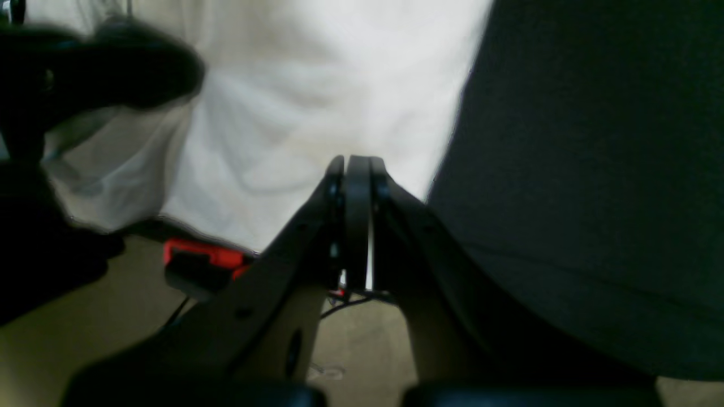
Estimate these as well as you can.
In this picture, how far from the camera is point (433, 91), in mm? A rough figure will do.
173
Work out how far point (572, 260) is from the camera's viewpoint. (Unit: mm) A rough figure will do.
189
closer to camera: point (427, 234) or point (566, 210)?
point (427, 234)
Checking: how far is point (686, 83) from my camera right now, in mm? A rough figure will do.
155
